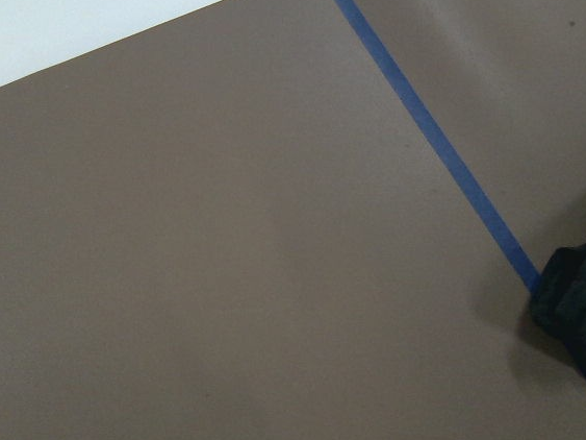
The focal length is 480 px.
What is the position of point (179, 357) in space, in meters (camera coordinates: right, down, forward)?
(-0.057, 0.068, 0.243)

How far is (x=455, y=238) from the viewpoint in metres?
0.260

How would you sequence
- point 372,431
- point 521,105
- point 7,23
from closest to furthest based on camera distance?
point 372,431 < point 521,105 < point 7,23

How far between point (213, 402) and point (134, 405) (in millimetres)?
38

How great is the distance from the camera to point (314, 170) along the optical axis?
27.4cm

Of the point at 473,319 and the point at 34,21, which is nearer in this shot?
the point at 473,319

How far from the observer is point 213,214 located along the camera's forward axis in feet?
0.876

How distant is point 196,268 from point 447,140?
0.521 ft

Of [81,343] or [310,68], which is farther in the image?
[310,68]

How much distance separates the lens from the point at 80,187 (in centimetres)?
27.3

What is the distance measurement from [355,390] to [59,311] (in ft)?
0.510

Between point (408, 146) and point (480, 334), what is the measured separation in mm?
109

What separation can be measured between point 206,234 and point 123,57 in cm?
12.8

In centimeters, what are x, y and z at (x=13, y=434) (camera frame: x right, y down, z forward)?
(-13.3, 10.2, 23.3)

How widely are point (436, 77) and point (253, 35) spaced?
116 millimetres

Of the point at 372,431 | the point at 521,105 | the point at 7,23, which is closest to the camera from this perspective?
the point at 372,431

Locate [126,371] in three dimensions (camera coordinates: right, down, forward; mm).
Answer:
(-82, 75, 241)

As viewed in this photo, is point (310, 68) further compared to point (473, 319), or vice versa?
point (310, 68)

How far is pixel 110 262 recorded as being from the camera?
259 millimetres

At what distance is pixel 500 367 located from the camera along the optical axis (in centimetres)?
23.9

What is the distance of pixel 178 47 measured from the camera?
302mm

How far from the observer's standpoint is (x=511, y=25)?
0.993 feet

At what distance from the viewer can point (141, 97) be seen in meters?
0.291
